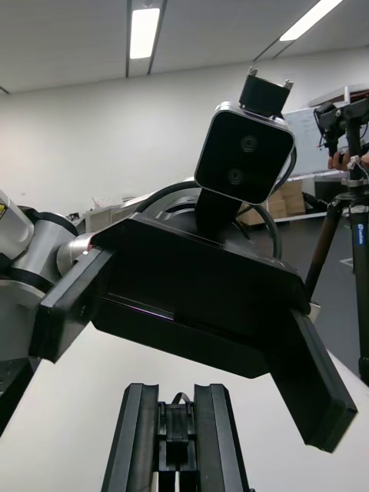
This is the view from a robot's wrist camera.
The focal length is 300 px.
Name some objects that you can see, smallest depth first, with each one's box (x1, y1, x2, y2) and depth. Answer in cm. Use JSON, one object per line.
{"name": "whiteboard", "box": [284, 108, 347, 176], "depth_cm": 445.5}
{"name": "cardboard box", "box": [280, 180, 302, 198], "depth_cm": 485.0}
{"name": "cardboard box", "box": [285, 193, 306, 216], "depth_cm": 491.1}

